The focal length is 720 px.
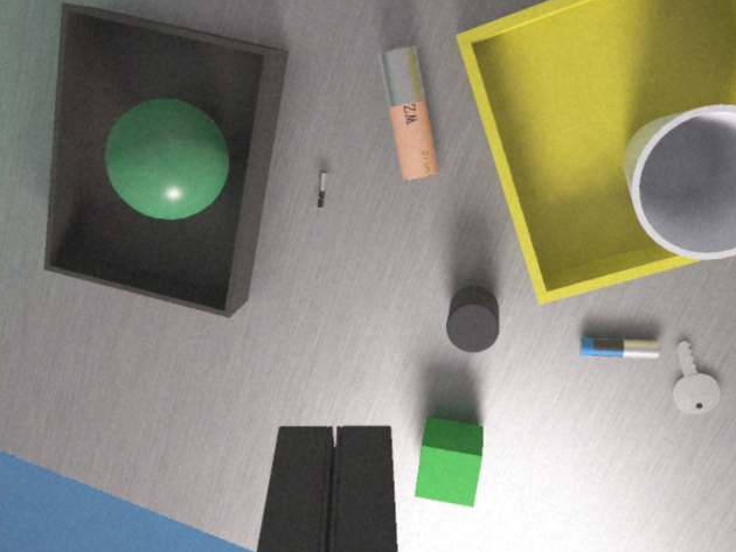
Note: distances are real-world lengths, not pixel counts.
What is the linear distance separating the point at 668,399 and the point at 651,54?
0.665ft

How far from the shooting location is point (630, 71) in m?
0.384

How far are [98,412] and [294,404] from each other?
0.143 metres

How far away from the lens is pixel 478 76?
368mm

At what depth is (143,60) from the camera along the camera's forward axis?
0.426 m

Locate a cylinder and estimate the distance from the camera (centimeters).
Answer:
(473,319), 40.5 centimeters

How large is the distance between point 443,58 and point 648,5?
0.110 meters

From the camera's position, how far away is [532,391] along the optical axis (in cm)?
44.8

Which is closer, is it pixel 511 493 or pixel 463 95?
pixel 463 95

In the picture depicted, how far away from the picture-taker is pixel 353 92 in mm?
414

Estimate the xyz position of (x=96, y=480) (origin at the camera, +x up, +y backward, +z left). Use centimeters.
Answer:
(-14.8, -52.2, 19.6)

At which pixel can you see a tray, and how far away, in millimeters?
(604,96), 390 millimeters

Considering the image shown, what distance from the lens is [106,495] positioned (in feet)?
5.251

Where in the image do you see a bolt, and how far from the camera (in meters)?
[321,188], 0.428 meters

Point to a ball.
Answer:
(166, 159)

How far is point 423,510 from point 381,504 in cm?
39.9

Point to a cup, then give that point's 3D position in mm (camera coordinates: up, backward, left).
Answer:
(710, 180), at (51, -383, -183)

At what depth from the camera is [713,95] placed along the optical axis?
38.1 cm

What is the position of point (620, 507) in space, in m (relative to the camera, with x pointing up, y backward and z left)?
(-0.148, -0.460, -0.162)

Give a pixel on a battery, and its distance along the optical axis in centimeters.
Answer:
(408, 112), 39.2 centimeters

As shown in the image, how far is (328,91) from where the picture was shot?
417 mm
